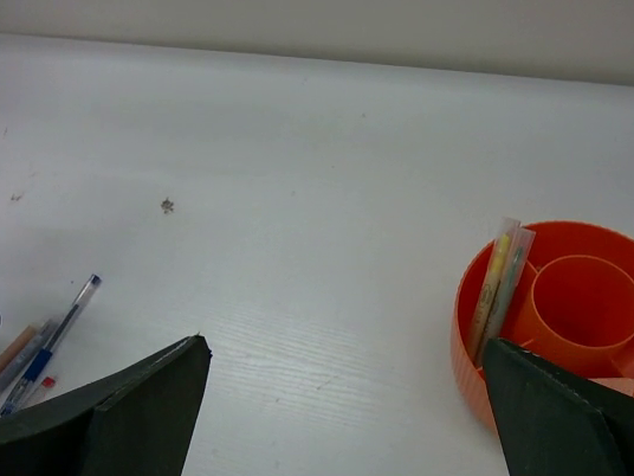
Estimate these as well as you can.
What left-right shift would put the TCP in line with the yellow marker near column 492, row 278 (inches)?
4.0 inches right.
What is the current distance between the fingertips and the blue pen near column 17, row 393 (inches)?
~15.7 inches.
Lateral offset direction of the round orange plastic cup near column 565, row 316 relative to the TCP: left or right?
Right.
